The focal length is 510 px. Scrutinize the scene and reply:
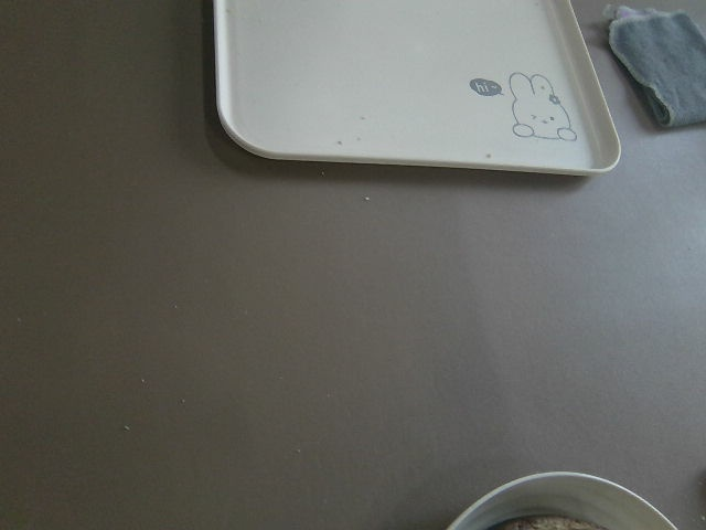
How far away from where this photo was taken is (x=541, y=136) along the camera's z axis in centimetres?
39.2

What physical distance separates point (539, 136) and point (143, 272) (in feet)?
0.981

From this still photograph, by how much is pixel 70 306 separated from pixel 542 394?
0.267m

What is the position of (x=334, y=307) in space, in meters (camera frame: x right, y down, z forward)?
(-0.011, 0.022, 0.292)

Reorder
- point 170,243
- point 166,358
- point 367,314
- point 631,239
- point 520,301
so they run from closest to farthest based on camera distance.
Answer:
point 166,358 → point 170,243 → point 367,314 → point 520,301 → point 631,239

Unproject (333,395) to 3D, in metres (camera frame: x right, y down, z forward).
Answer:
(-0.011, 0.068, 0.273)

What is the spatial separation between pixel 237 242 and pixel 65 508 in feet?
0.487

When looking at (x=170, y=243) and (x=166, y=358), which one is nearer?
(x=166, y=358)

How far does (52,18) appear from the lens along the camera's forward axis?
11.95 inches

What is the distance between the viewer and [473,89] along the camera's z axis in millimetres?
388

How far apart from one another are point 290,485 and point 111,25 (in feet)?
0.943

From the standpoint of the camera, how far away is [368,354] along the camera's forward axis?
0.288m

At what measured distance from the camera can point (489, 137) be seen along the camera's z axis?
37.5 centimetres

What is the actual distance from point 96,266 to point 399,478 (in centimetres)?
19.0

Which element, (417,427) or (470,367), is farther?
(470,367)

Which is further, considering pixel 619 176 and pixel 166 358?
pixel 619 176

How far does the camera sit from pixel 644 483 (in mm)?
313

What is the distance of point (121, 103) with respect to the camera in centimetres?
29.7

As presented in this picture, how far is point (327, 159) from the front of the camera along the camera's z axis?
0.317m

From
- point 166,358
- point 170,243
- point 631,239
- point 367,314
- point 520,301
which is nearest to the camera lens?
point 166,358

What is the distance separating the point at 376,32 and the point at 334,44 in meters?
0.038

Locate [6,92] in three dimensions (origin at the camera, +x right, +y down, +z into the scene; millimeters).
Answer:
(-190, -96, 278)

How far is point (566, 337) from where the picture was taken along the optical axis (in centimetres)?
33.4
